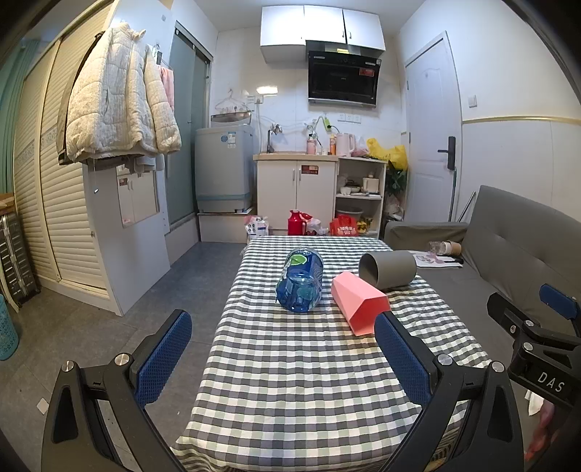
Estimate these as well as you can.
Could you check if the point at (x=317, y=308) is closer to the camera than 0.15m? no
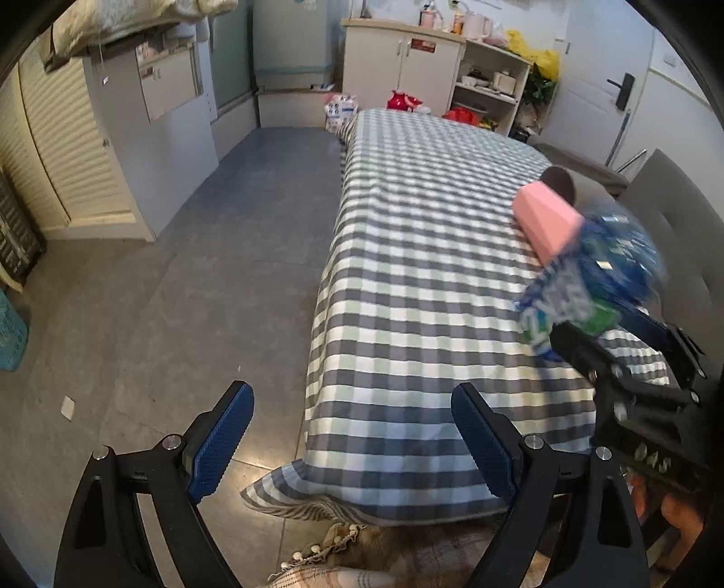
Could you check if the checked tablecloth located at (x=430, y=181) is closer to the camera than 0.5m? yes
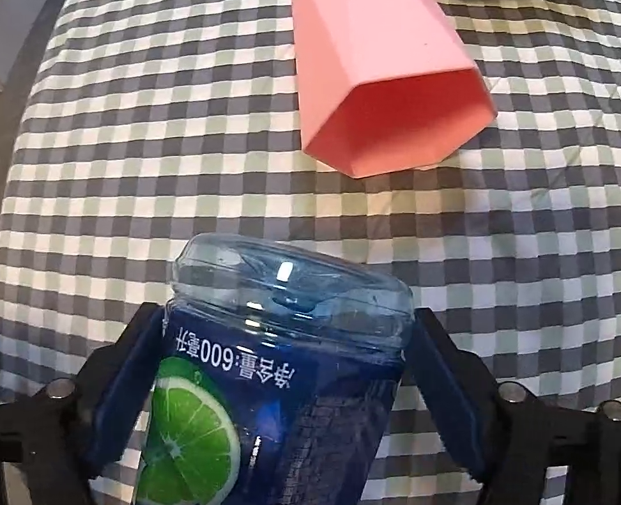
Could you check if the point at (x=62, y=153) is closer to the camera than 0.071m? no
